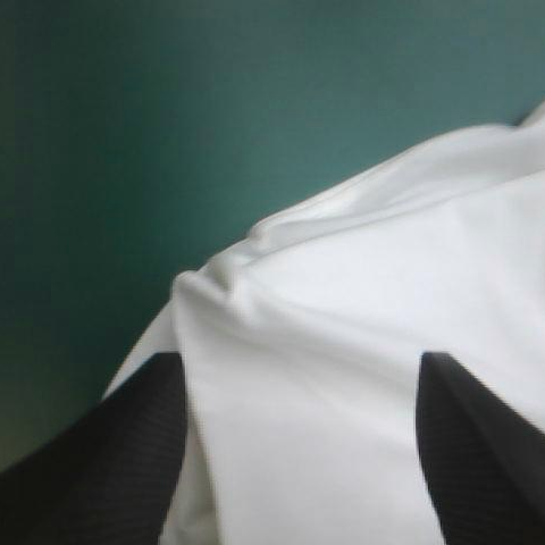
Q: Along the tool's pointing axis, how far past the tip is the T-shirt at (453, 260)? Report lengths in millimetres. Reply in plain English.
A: The forward offset of the T-shirt at (453, 260) from the gripper's fingertips along the gripper's pointing direction is 115 millimetres.
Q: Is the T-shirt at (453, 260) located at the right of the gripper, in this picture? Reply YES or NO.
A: YES
